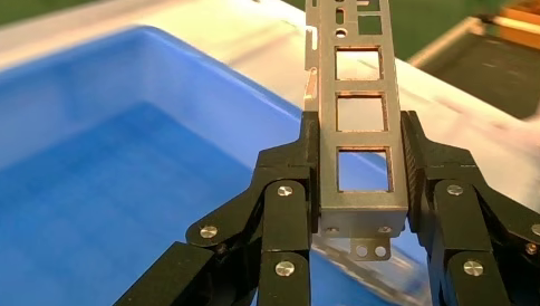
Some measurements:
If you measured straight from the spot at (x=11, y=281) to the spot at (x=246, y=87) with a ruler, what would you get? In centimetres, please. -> Best guess: 20.0 cm.
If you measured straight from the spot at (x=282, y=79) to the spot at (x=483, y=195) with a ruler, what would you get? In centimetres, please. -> Best guess: 40.9 cm.
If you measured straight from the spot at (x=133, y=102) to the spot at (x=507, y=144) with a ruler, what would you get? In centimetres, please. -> Best guess: 37.4 cm.
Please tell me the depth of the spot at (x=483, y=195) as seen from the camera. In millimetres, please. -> Approximately 113 mm.
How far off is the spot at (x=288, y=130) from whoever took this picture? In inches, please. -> It's roughly 14.9 in from the lens.
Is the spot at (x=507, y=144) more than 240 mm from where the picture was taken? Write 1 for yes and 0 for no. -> 1
